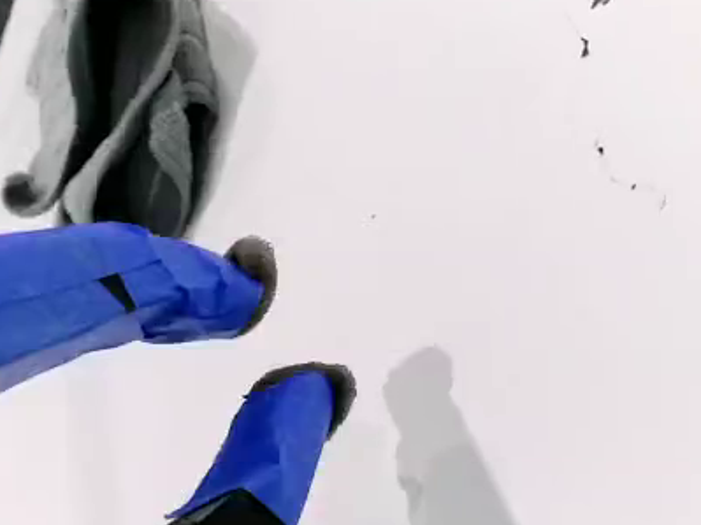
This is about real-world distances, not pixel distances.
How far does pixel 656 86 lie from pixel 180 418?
0.15 metres

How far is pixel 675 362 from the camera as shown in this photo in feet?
0.39

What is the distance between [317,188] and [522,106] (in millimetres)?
60

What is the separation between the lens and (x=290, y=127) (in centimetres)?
20.8

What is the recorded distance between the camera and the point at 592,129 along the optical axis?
0.14 meters

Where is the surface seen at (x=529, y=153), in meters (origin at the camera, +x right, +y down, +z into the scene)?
(0.033, -0.020, 0.146)

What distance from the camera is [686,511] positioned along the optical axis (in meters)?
0.11

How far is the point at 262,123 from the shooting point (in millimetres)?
219

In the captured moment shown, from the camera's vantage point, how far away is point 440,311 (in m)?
0.15

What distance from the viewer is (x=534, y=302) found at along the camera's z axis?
0.453 feet

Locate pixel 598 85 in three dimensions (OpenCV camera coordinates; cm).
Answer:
(4.3, -3.1, 13.9)

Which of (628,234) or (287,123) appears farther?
(287,123)

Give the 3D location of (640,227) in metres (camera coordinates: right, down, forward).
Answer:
(0.047, -0.006, 0.126)

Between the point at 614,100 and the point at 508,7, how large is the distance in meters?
0.04

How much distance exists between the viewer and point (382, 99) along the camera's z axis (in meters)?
0.18

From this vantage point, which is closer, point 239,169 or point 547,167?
point 547,167

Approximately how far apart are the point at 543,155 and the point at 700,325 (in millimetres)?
44

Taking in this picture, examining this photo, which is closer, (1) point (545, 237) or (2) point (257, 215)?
(1) point (545, 237)

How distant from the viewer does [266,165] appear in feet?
0.70

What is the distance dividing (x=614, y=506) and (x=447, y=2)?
0.11 metres

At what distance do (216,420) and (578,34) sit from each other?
12.5 centimetres
